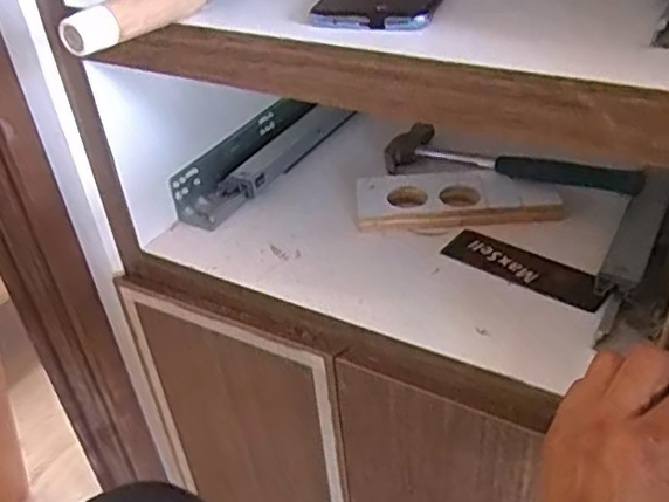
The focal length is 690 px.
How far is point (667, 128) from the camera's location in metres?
0.318

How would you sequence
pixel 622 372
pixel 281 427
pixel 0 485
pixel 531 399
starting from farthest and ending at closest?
pixel 0 485, pixel 281 427, pixel 531 399, pixel 622 372

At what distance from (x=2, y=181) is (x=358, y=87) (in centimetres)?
35.7

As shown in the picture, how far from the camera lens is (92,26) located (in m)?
0.375

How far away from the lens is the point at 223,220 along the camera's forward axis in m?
0.645

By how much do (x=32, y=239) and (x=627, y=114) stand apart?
52.6 cm

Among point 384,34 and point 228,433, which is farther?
point 228,433

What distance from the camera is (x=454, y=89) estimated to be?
0.357 meters

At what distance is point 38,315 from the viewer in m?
0.701

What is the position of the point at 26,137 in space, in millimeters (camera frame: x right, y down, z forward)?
(-250, -92, 554)

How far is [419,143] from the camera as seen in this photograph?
0.692m

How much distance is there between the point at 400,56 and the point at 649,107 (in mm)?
127

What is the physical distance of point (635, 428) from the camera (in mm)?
346

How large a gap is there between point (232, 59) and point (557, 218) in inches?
12.50

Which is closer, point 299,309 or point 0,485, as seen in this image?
point 299,309

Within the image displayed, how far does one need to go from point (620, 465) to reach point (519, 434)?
0.126m

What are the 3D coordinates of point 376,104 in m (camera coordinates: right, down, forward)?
(0.024, -0.083, 0.391)

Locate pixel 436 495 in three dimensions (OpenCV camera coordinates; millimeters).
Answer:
(83, 197, 557)

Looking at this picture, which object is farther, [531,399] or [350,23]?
[531,399]

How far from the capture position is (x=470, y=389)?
48.5 cm

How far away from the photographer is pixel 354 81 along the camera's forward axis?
15.48 inches

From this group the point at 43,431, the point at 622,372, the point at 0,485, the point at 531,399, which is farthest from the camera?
the point at 43,431

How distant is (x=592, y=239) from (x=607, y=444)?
10.44 inches
